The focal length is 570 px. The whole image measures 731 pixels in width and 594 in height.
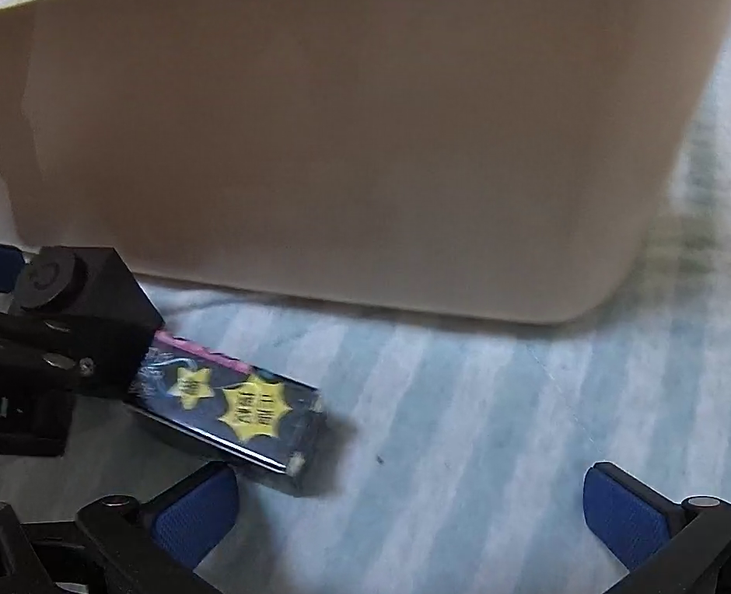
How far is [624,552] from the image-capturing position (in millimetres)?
107

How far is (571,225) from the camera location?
13.3cm

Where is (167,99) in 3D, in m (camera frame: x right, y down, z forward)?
(-0.046, -0.045, 0.123)

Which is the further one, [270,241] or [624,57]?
[270,241]

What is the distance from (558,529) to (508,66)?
116 millimetres

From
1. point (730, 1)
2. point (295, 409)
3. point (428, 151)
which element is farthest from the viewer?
point (295, 409)

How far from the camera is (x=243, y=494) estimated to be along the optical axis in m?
0.15

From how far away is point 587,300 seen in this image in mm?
162

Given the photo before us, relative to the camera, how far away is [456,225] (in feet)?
0.46

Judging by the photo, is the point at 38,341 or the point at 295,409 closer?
the point at 38,341

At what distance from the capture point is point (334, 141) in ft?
0.41

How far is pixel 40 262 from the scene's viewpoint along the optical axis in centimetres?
15.5

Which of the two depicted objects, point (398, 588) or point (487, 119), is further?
point (398, 588)

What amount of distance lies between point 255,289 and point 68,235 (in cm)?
7.3

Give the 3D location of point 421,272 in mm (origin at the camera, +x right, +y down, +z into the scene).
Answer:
(15, -7, 159)

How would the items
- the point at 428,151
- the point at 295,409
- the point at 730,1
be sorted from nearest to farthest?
the point at 730,1
the point at 428,151
the point at 295,409

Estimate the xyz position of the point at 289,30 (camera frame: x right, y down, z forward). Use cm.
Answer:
(-1.5, -5.1, 10.3)

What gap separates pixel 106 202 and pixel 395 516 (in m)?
0.12

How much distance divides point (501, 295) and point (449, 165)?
0.05 m

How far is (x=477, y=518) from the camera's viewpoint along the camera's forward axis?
0.15 metres

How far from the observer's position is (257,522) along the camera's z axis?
0.494 ft

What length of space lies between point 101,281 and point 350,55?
9.3cm

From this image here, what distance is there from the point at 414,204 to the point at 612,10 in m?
0.07
